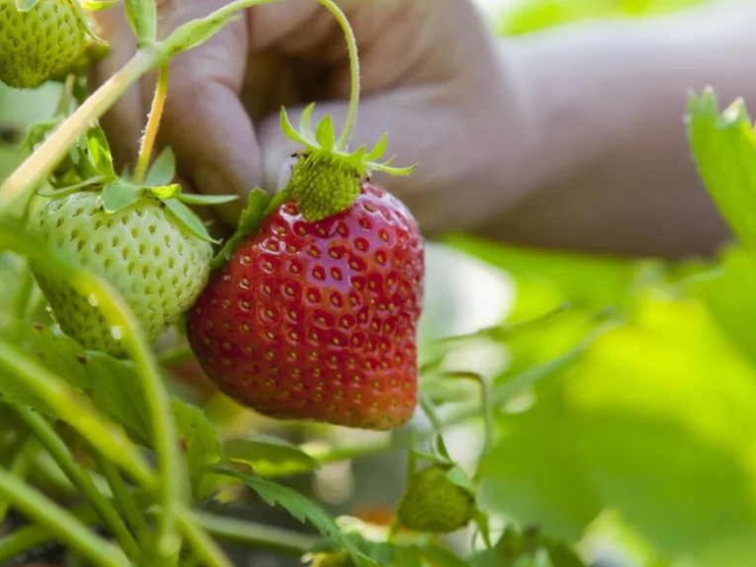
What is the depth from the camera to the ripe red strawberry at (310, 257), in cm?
34.5
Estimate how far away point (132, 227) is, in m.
0.325
